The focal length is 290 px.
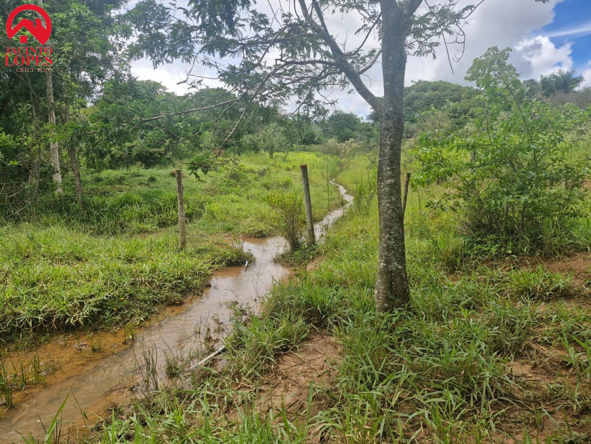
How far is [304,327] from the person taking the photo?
3252mm

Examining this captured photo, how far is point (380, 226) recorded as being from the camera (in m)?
2.89

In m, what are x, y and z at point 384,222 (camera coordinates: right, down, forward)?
(0.86, 0.00, 2.81)

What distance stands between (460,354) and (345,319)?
1257 millimetres

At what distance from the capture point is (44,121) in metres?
8.55

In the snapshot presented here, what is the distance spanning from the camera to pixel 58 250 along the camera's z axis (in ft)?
17.3

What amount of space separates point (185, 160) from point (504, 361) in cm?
1208

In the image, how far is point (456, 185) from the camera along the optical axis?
4.40 meters

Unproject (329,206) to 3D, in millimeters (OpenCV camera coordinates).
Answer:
(1231, -573, 10570)

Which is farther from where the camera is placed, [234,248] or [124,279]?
[234,248]

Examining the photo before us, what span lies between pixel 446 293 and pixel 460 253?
1.18m

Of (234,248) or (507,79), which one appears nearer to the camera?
(507,79)

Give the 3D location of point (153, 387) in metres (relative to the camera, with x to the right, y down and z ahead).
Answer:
(-1.42, 1.64, 2.90)

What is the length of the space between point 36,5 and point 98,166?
4378 mm

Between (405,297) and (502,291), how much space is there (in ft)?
3.95

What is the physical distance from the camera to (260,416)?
7.26 feet

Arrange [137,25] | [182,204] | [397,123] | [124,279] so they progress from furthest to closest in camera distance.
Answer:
[182,204], [124,279], [137,25], [397,123]

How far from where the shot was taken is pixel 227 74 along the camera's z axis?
11.5 ft

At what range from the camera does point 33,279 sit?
4.27 meters

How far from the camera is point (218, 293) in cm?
522

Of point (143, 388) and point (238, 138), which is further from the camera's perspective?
point (238, 138)

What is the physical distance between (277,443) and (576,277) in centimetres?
346

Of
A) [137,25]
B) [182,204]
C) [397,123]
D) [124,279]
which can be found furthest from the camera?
[182,204]
